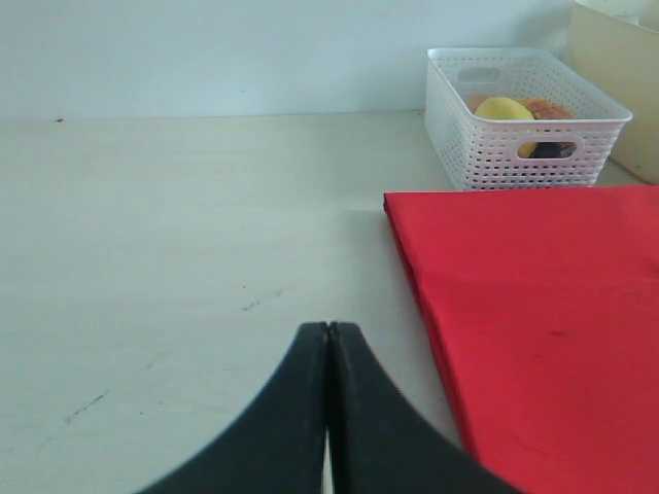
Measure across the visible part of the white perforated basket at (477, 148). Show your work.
Physical size ≈ 22.5 cm
Edges: (425, 119), (629, 119)
Size in the image = 629 - 425 = 204 px
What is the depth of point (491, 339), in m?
0.33
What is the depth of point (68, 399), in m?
0.31
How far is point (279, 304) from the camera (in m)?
0.38
